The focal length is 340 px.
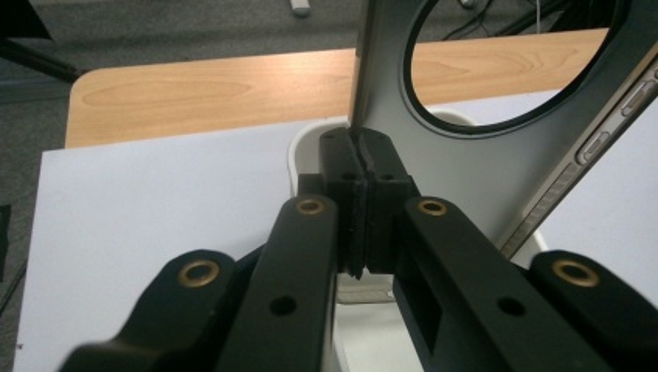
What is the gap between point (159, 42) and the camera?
3.716 feet

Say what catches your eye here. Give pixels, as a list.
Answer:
- case (480, 166)

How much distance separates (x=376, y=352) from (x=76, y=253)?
0.189 meters

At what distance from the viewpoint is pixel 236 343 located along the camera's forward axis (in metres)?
0.048

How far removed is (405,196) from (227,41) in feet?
4.155

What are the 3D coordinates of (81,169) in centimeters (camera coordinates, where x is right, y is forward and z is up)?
(-16.8, 22.7, 1.1)

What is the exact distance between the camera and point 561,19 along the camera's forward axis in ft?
4.158

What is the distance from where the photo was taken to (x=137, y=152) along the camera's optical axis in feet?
0.781

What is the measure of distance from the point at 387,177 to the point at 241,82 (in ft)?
0.842

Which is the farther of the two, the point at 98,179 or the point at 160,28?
the point at 160,28

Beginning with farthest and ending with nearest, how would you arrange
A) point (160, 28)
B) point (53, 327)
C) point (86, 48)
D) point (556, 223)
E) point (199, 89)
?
point (160, 28)
point (86, 48)
point (199, 89)
point (556, 223)
point (53, 327)

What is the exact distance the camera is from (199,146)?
0.247 metres

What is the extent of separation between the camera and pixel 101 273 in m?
0.198

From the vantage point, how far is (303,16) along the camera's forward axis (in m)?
1.299

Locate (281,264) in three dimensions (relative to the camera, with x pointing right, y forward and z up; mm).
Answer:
(-9, 63, -15)

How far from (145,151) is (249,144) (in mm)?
73

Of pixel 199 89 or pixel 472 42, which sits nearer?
pixel 199 89

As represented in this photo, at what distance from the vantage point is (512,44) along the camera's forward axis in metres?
0.384
